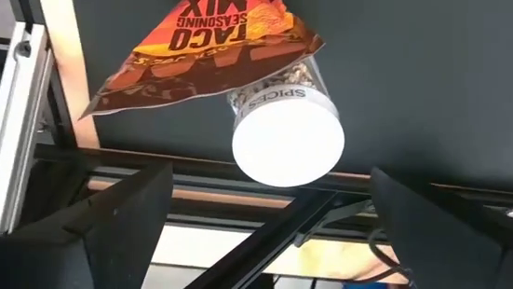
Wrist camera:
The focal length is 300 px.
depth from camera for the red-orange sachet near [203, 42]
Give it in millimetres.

Looks like 136 mm.

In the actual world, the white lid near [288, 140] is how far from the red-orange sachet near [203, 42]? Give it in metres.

0.058 m or so.

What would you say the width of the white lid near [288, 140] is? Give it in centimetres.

roughly 4.6 cm

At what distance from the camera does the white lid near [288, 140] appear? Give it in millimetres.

I'd estimate 127 mm.

